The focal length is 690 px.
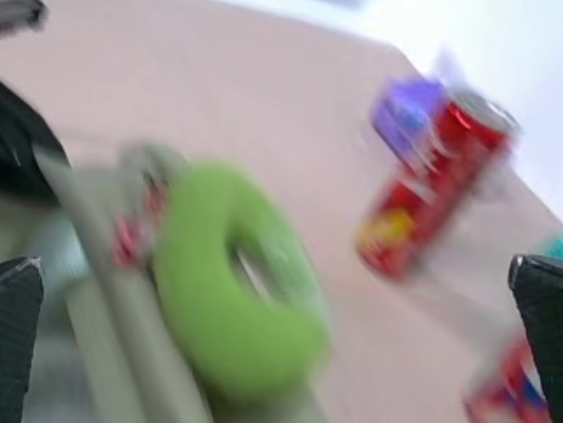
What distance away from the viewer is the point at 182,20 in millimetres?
762

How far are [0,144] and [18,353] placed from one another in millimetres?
151

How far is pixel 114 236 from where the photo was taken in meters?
0.198

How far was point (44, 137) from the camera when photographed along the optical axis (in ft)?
0.765

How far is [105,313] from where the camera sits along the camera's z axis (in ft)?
0.639

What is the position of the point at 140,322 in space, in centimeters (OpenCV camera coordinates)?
(-3.8, 3.0, 18.6)

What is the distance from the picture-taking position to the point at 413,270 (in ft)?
1.847

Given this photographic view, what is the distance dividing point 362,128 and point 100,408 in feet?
1.932

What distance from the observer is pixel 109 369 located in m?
0.187

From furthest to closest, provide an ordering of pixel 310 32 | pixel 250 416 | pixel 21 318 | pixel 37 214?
pixel 310 32, pixel 37 214, pixel 250 416, pixel 21 318

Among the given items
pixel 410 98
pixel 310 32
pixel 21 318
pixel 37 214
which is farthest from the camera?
pixel 310 32

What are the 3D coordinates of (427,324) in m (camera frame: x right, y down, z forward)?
(0.105, 0.082, 0.515)

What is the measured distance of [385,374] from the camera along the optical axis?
0.450m

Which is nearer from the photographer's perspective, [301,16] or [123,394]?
[123,394]

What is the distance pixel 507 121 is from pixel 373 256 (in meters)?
0.135

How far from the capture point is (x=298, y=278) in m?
0.204

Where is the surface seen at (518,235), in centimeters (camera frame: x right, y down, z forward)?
(22.7, 2.3, 69.1)

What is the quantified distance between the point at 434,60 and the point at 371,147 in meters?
0.301

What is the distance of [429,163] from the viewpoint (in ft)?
1.592

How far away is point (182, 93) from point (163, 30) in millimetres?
126

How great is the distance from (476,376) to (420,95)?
0.322 meters

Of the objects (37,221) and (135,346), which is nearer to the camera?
(135,346)

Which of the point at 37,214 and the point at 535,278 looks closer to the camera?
the point at 535,278
